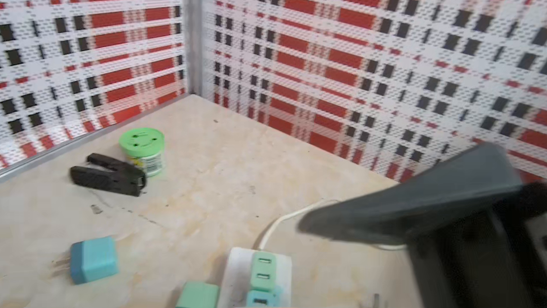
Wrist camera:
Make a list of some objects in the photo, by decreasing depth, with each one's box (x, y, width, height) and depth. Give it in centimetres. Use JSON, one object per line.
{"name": "green plastic container", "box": [119, 128, 46, 49], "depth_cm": 46.0}
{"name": "black clamp", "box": [70, 154, 76, 42], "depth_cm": 43.2}
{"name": "green usb charger", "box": [250, 251, 27, 42], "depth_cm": 28.6}

